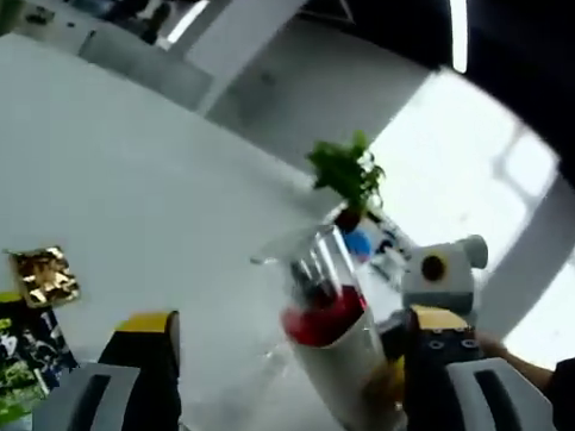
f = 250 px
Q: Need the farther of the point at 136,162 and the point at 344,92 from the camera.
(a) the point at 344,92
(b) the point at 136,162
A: a
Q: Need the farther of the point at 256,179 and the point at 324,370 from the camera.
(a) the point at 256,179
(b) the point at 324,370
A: a
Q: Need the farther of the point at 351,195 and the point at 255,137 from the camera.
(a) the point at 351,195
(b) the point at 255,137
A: b
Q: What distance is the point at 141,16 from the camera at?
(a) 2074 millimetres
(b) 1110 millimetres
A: a
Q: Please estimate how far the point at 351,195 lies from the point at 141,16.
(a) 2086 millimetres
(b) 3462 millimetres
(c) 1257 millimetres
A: b
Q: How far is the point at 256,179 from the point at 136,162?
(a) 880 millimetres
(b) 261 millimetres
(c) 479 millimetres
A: c
